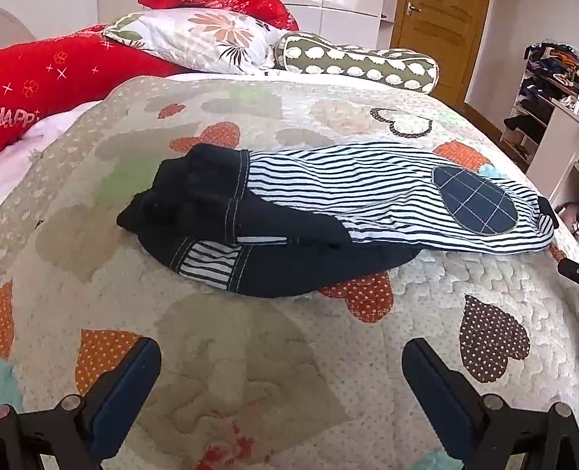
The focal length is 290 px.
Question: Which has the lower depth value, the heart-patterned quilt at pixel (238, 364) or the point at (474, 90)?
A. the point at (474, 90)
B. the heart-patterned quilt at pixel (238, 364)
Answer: B. the heart-patterned quilt at pixel (238, 364)

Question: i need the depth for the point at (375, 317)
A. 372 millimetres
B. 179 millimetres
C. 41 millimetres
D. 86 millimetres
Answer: B. 179 millimetres

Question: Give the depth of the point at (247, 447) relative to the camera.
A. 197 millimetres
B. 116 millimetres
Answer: B. 116 millimetres

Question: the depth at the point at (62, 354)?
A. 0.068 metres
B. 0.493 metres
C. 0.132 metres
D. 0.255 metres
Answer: C. 0.132 metres

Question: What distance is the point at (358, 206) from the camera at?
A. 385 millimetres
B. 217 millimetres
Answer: B. 217 millimetres

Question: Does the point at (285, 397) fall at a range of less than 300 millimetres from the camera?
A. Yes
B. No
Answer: A. Yes

